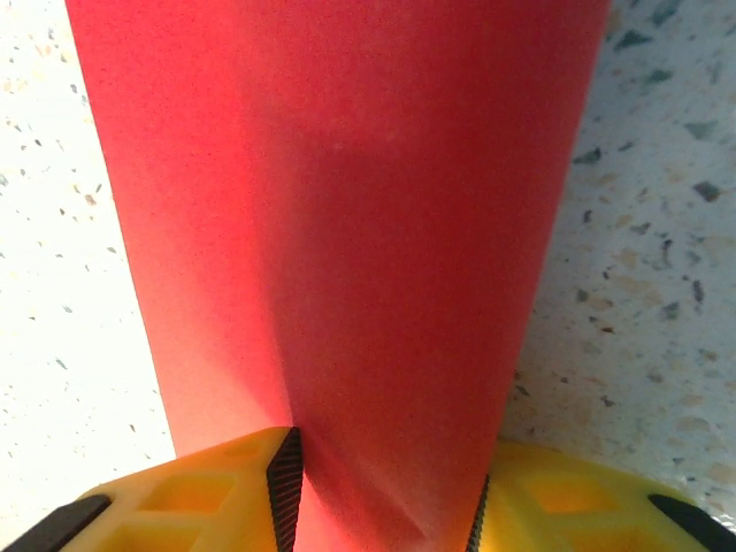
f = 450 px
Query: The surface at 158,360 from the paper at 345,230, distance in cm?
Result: 7.3 cm.
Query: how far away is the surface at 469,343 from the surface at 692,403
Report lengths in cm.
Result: 3.4 cm.
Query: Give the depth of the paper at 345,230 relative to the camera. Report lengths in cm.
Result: 6.9 cm.
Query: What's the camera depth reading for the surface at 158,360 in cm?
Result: 11.4 cm.
